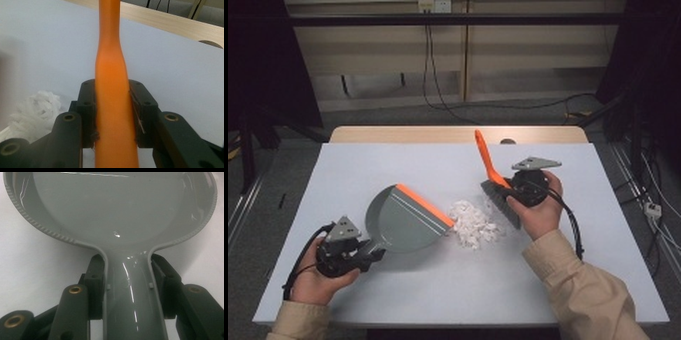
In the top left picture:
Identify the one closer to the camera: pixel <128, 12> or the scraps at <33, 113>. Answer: When pixel <128, 12> and the scraps at <33, 113> are compared by distance to the camera, the closer is the scraps at <33, 113>.
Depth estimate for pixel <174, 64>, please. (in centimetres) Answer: The range from the camera to pixel <174, 64> is 24.7 cm.
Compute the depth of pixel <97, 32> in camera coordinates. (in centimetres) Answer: Pixel <97, 32> sits 29.1 cm from the camera.
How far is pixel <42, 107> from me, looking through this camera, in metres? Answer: Seen from the camera, pixel <42, 107> lies at a depth of 0.192 m.
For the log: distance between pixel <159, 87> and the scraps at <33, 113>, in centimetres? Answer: The 3D distance between pixel <159, 87> and the scraps at <33, 113> comes to 16.6 cm.
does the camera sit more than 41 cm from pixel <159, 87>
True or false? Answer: false
